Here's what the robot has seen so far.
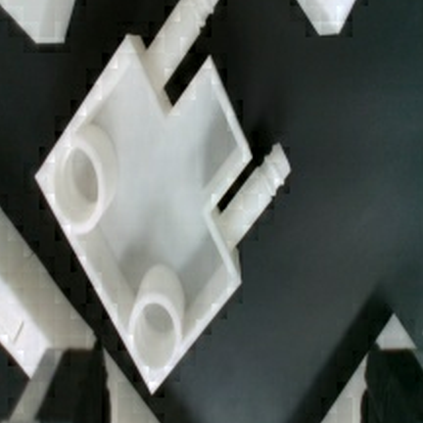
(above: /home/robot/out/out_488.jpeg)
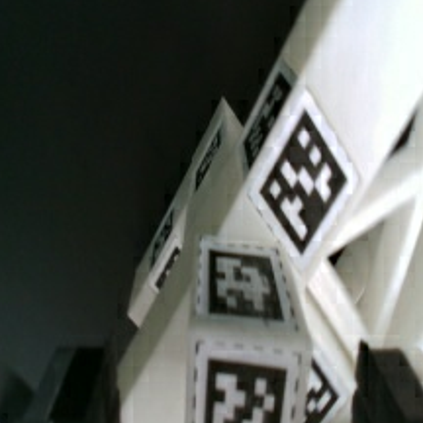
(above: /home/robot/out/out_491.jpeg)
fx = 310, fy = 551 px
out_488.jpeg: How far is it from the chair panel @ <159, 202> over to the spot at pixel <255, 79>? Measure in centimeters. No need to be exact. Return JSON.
{"result_cm": 8}
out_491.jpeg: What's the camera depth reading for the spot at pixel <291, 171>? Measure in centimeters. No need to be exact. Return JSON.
{"result_cm": 10}
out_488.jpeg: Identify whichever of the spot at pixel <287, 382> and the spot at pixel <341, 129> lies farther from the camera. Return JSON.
{"result": "spot at pixel <287, 382>"}
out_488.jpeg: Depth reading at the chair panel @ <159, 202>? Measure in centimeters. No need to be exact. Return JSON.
{"result_cm": 20}
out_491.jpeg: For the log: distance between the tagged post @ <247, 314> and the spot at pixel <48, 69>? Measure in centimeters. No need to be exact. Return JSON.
{"result_cm": 17}
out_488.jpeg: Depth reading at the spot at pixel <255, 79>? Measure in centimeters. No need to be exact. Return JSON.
{"result_cm": 19}
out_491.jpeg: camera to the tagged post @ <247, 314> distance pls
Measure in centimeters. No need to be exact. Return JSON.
{"result_cm": 8}
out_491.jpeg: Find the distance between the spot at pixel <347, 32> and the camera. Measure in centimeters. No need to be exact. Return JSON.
{"result_cm": 9}
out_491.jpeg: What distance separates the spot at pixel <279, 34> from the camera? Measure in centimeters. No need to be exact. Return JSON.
{"result_cm": 18}
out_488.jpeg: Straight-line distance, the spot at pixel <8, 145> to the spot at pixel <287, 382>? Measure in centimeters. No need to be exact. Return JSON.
{"result_cm": 21}
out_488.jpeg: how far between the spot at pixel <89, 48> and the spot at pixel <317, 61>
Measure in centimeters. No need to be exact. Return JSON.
{"result_cm": 14}
